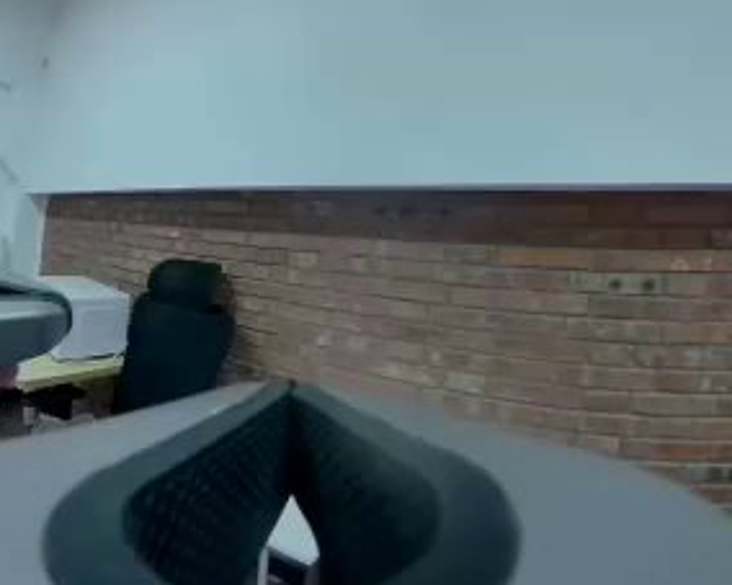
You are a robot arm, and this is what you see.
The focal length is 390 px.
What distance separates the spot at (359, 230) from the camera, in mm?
1150 mm
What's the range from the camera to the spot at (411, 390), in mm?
1121 mm
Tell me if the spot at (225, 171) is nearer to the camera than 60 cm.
No
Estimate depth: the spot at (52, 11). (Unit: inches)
64.9 in
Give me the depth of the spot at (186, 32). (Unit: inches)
47.5 in
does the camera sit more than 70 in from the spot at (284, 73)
No
